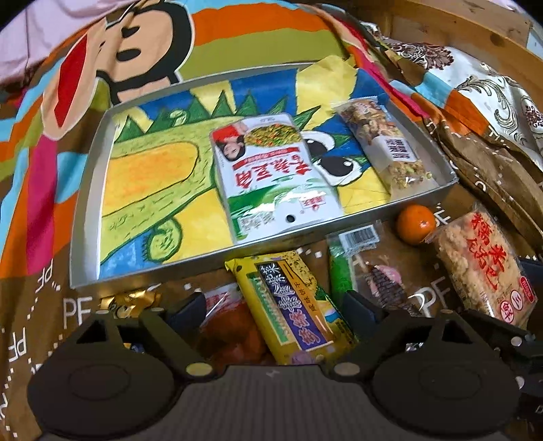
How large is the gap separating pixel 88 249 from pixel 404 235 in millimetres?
264

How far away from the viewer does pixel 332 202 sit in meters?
0.20

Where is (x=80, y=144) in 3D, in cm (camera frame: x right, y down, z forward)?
(-23.1, -10.9, 22.0)

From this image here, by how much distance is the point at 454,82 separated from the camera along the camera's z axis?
245mm

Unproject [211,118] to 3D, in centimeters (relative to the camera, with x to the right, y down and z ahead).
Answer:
(-7.4, -13.9, 27.1)

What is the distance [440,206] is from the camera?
0.19 metres

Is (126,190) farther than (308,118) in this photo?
No

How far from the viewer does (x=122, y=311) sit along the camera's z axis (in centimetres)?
15.5

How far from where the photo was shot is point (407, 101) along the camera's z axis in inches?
9.98

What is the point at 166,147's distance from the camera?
9.77 inches

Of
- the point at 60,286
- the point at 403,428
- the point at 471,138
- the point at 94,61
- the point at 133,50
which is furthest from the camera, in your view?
the point at 133,50

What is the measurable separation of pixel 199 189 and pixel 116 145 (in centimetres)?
15.1

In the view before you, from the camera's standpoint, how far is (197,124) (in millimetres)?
267

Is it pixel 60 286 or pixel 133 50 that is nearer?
pixel 60 286

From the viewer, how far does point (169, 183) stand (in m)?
0.22

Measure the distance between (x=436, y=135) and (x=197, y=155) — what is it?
0.26m

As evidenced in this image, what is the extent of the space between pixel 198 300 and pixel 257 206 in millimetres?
98
